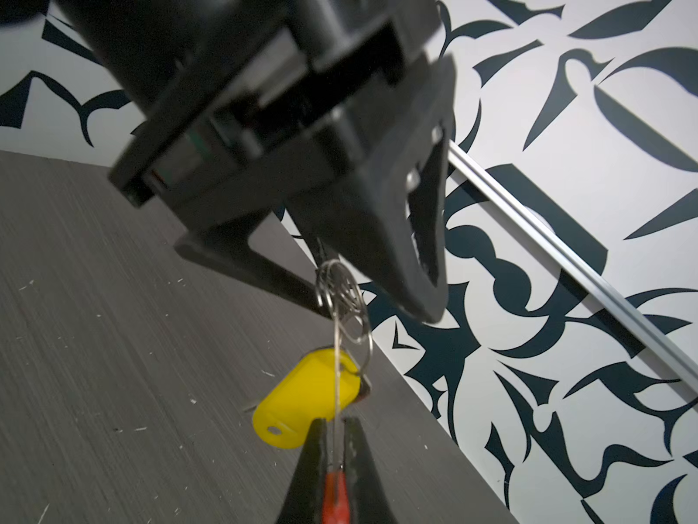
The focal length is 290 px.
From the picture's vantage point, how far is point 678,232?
52.9cm

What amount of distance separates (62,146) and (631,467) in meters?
1.172

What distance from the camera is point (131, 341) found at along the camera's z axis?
32.6 cm

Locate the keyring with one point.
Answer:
[334,492]

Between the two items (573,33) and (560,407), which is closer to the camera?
(573,33)

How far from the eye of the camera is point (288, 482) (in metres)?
0.345

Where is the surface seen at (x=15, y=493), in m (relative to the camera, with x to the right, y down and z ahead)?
(-0.245, 0.159, 0.200)

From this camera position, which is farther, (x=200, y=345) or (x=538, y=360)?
(x=538, y=360)

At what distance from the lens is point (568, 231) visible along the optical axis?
590mm

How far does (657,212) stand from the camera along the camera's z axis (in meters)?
0.538

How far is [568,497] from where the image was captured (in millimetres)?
628

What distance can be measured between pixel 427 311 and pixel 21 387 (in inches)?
13.74

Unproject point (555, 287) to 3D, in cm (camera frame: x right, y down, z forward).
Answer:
(41.1, 4.9, 60.9)

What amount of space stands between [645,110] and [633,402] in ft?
1.618

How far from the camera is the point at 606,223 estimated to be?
0.566 meters

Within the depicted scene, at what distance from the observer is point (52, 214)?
0.361m

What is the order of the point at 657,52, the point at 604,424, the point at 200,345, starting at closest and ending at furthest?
the point at 200,345 → the point at 657,52 → the point at 604,424

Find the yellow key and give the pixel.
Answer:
(306, 399)

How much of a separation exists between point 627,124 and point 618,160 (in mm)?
58
